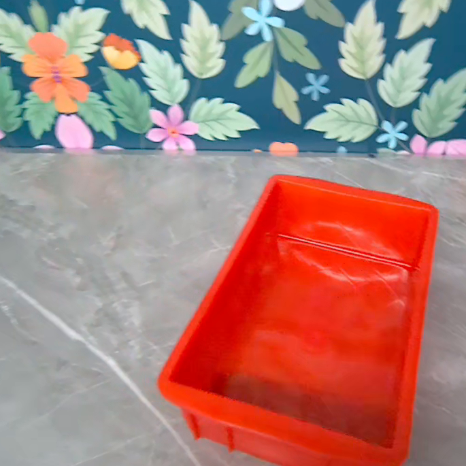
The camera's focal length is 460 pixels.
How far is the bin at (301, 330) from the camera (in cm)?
31.0
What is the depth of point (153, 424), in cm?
29.3
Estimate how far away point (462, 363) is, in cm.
31.6
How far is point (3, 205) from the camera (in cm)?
46.2
